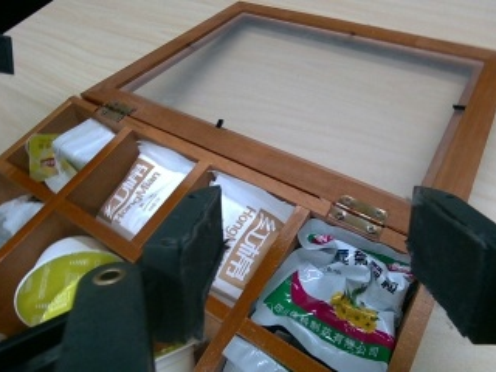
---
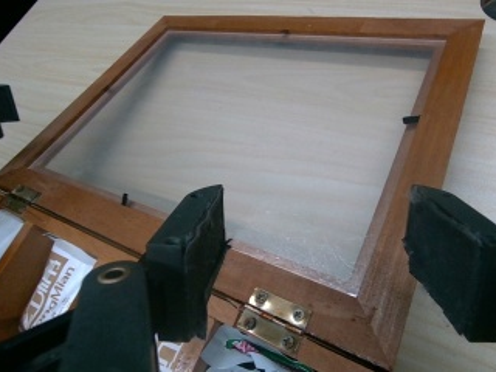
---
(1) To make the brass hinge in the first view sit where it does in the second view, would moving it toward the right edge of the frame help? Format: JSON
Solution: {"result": "no"}
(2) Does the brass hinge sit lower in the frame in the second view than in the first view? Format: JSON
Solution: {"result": "yes"}
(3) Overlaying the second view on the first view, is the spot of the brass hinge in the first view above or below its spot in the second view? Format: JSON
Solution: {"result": "above"}
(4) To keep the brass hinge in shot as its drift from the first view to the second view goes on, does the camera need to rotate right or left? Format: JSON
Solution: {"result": "left"}
